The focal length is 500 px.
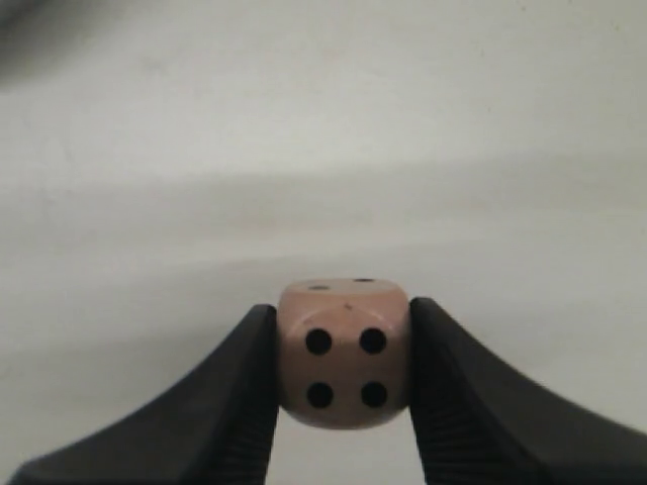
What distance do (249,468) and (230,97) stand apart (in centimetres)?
15.5

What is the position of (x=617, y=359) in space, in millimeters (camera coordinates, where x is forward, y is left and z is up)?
(238, -140, -65)

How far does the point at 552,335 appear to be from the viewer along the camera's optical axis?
0.232 meters

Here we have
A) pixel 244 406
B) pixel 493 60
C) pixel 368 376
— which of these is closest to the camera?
pixel 244 406

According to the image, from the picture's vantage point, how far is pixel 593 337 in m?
0.236

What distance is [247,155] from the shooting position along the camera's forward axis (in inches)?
8.10

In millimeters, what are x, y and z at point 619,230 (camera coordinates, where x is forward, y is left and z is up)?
(233, -137, -4)

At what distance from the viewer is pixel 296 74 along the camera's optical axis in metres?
0.206

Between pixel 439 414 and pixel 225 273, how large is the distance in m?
0.136

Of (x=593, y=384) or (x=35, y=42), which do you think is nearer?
(x=35, y=42)

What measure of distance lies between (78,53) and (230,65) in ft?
0.189

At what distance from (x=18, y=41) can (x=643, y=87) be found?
26.4cm

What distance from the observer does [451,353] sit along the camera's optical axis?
0.288 feet

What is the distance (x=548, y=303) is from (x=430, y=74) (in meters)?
0.117

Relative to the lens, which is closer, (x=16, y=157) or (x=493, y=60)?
(x=16, y=157)

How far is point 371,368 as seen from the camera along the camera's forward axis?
0.342 feet

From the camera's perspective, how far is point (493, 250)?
0.225 m

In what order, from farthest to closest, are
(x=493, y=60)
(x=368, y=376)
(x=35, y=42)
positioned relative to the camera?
(x=493, y=60) > (x=35, y=42) > (x=368, y=376)

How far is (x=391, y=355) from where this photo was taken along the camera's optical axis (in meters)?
0.105

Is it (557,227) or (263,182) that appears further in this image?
(557,227)

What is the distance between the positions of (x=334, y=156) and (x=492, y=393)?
0.148m

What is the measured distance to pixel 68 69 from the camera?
0.636 ft

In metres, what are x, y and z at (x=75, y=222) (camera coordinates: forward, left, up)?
(0.199, 0.098, 0.000)
